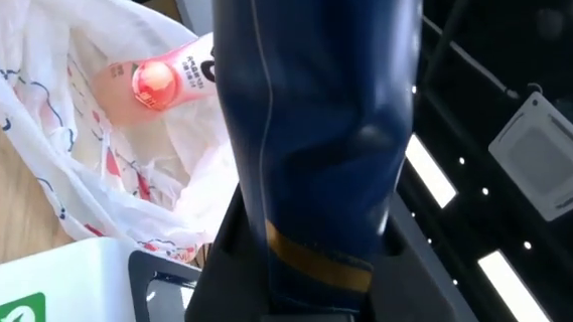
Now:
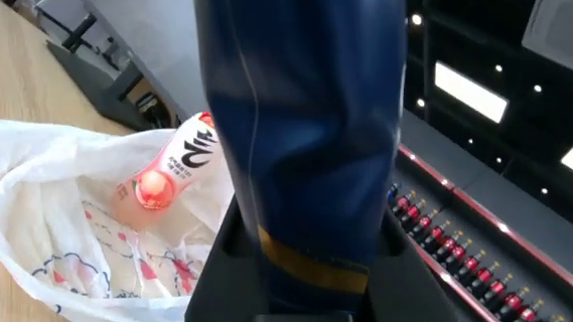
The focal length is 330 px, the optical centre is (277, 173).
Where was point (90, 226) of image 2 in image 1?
[67, 80]
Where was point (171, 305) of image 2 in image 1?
[132, 206]
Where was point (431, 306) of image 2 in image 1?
on the gripper
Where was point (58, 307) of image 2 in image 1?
[8, 123]
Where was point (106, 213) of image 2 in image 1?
[87, 83]
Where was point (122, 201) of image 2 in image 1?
[112, 80]
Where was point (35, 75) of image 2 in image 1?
out of view
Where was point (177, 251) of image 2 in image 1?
[144, 169]
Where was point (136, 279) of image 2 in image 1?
[98, 163]
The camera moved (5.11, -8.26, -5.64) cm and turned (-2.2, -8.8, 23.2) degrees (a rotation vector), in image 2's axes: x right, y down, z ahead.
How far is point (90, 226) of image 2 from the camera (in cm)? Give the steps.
Same point in image 1: (67, 80)
Lens distortion: small
Without the rotation = (67, 80) rotated by (2.2, 8.8, -23.2) degrees = (110, 149)
Parallax in y = 149 - 226 = -77 px
Pixels from centre = 149 - 173 = -24 px
Depth = (focal length · move down - pixels from centre · move ahead) / parallax = (330 · (-8.26) - (-24) · (-5.64)) / (-77) = (-2725.8 - 135.36) / (-77) = -2861.16 / (-77) = 37.2 cm
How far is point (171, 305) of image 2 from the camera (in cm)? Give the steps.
Same point in image 1: (132, 206)
Lens distortion: small
Without the rotation = (132, 206) rotated by (2.2, 8.8, -23.2) degrees = (209, 234)
Parallax in y = 234 - 305 = -71 px
Pixels from centre = 234 - 173 = 61 px
Depth = (focal length · move down - pixels from centre · move ahead) / parallax = (330 · (-8.26) - 61 · (-5.64)) / (-71) = (-2725.8 - (-344.04)) / (-71) = -2381.76 / (-71) = 33.5 cm
